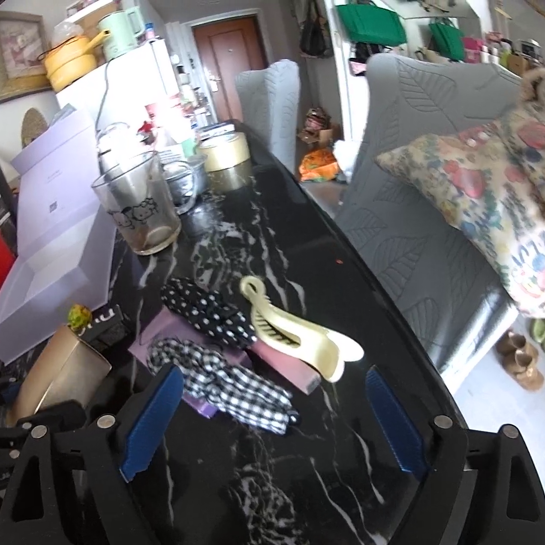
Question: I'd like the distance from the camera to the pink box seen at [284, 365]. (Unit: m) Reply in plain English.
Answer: It's roughly 0.160 m from the lens.

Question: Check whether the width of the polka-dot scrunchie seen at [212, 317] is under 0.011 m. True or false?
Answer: False

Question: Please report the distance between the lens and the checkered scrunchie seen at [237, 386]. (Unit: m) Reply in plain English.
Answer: Somewhere near 0.138 m.

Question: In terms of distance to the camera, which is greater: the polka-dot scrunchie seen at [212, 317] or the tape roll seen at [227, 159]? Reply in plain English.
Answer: The tape roll, by depth.

